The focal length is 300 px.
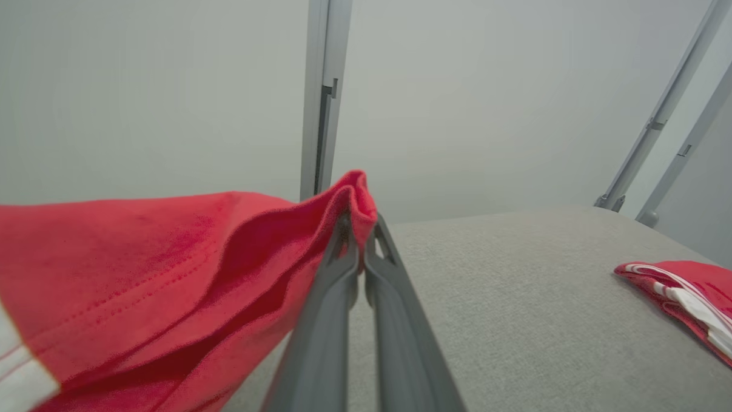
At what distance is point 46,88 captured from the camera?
377 mm

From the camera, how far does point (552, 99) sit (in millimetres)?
716

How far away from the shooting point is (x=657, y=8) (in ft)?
2.219

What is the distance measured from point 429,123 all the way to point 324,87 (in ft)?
0.784

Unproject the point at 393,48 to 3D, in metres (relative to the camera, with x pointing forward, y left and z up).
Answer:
(0.528, -0.049, 0.285)

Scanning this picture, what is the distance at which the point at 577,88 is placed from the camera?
72.6 cm

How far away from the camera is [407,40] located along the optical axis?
53.0cm

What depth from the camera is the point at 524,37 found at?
0.603 metres

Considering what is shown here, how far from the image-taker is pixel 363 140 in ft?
1.986

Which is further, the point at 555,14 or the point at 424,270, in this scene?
the point at 555,14

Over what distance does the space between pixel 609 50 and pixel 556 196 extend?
422mm

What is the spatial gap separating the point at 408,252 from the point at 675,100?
108.0 centimetres

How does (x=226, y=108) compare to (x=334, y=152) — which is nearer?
(x=226, y=108)

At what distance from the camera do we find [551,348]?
24.5 centimetres

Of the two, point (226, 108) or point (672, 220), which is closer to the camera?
point (226, 108)

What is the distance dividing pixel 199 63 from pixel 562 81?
781mm

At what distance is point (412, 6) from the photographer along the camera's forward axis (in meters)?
0.500

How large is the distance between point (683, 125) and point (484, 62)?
731 mm

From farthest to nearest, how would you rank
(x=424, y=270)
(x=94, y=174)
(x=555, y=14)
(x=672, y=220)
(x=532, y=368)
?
(x=672, y=220) > (x=555, y=14) > (x=94, y=174) > (x=424, y=270) > (x=532, y=368)

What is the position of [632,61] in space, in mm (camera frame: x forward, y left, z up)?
(738, -704, 382)

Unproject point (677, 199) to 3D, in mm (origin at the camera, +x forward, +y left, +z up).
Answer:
(834, -926, 19)

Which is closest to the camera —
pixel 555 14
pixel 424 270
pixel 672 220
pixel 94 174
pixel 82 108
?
pixel 424 270

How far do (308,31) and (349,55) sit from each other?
7.7cm
